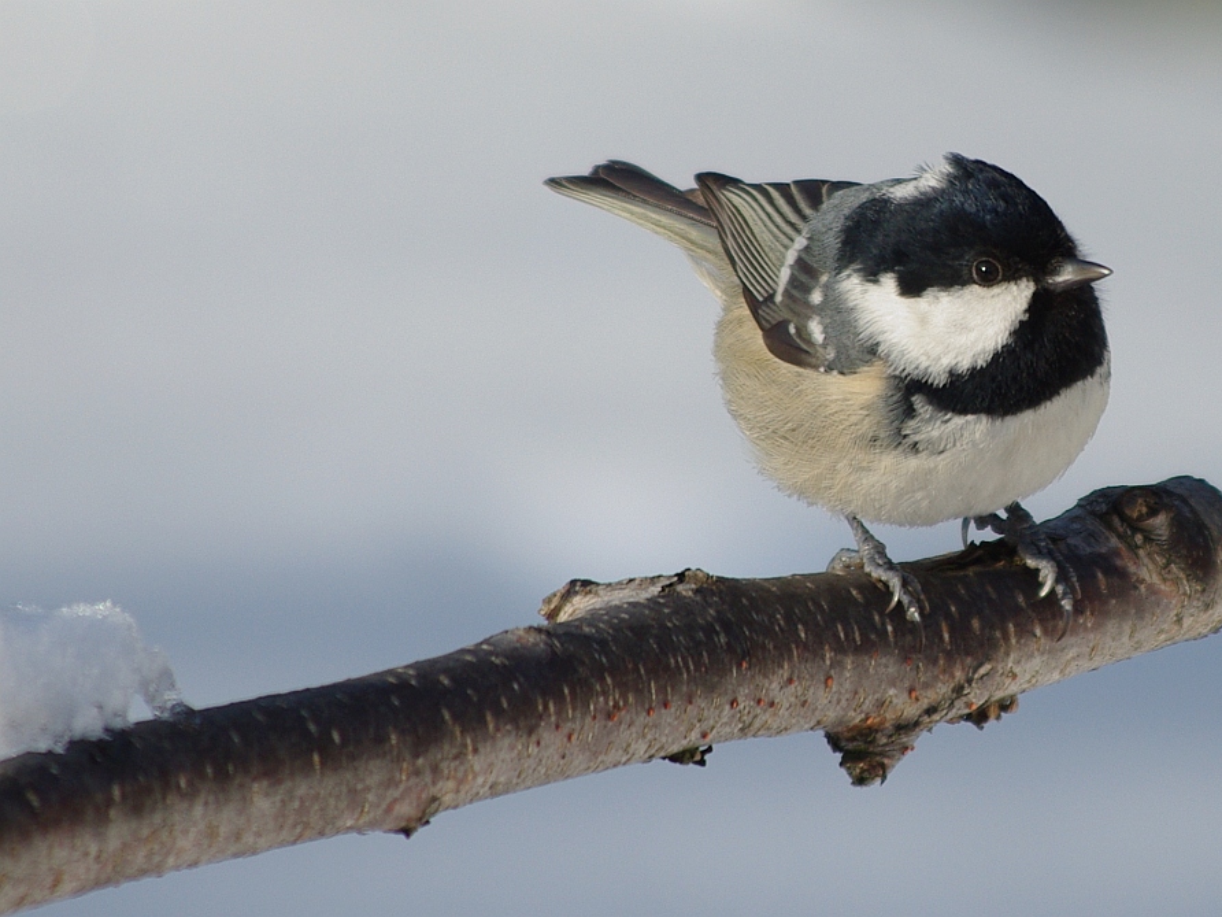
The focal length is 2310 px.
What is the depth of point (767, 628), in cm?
26.8
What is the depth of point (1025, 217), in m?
0.29
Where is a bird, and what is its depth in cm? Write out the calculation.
Location: (895, 343)
Edge pixels: (607, 162), (1067, 466)
Apparent span = √((1067 − 607)² + (466 − 162)²) = 551 px
Physical span ≈ 7.2 cm
Distance = focal length × physical span / apparent span = 2310 × 7.2 / 551 = 30.2 cm
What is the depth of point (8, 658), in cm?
21.5
